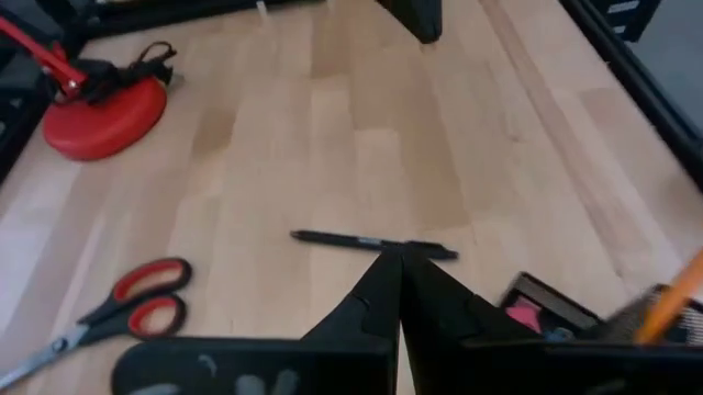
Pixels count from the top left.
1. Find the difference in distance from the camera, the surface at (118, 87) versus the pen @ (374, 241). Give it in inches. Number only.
5.3
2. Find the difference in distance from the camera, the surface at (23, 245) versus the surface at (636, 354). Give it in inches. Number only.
13.2
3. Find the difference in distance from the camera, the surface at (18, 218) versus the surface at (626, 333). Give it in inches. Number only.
8.7
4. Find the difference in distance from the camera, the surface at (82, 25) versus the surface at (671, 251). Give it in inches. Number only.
12.3
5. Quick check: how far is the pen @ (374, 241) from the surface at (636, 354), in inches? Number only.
10.6
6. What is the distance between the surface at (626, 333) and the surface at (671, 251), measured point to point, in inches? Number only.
5.9
